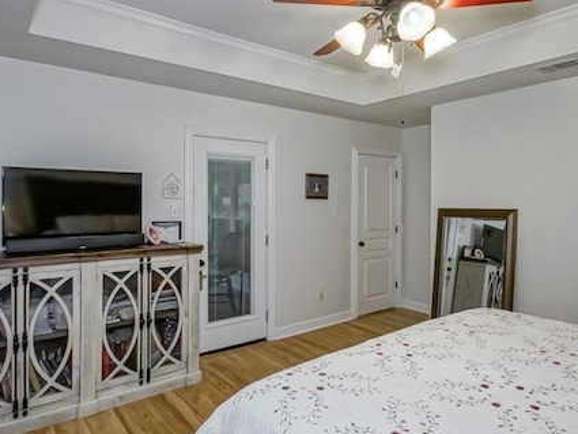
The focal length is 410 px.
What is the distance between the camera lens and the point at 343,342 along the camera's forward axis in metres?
4.06

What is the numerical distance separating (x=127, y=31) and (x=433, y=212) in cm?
306

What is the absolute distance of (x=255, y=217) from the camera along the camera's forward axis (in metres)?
3.98

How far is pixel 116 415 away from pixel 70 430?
260 millimetres

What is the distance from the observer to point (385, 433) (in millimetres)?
1193

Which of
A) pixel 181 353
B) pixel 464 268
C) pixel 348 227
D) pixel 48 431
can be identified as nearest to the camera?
pixel 48 431

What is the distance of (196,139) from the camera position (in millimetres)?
3587

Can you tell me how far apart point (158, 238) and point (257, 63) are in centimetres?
155

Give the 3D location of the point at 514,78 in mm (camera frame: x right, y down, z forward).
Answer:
(1746, -1073, 3084)

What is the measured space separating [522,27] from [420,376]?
8.17ft

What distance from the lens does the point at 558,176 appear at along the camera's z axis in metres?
3.18

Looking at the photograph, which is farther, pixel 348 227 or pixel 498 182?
pixel 348 227

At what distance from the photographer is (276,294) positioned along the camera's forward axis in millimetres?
4126

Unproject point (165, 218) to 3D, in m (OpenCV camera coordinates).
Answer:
(-1.01, 0.01, 3.44)

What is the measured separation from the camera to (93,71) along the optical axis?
3.03 meters

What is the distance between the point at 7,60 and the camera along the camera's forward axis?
279 centimetres

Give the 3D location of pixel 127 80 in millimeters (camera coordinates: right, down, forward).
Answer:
(-1247, -1057, 3220)

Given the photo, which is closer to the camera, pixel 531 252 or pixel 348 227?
pixel 531 252

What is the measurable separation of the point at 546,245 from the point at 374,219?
1.98 m

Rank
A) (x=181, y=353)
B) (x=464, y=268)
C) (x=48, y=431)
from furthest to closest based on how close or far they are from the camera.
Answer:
1. (x=464, y=268)
2. (x=181, y=353)
3. (x=48, y=431)

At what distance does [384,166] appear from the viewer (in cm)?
502

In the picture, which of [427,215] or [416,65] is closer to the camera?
[416,65]

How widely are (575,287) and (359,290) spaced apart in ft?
7.33
